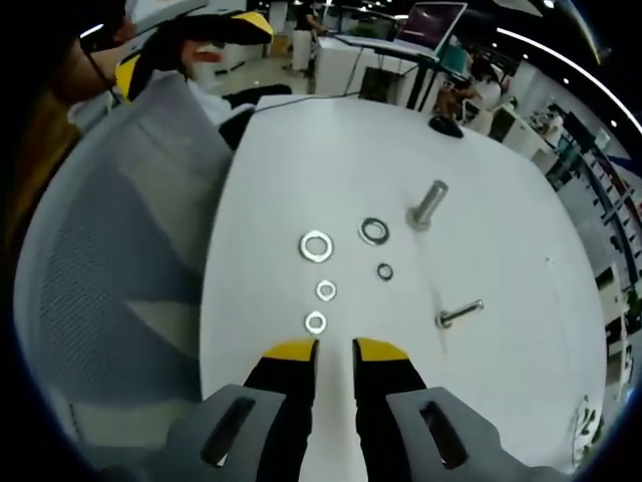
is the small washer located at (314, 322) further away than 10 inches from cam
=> no
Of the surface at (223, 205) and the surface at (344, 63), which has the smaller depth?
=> The closer one is the surface at (223, 205).
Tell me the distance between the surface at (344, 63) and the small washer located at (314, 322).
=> My estimate is 84.5 inches.
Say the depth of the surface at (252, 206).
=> 9.1 inches, roughly.
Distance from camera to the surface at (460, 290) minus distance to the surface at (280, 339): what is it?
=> I'd say 1.7 inches.
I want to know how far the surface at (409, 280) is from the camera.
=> The camera is 8.1 inches from the surface at (409, 280).
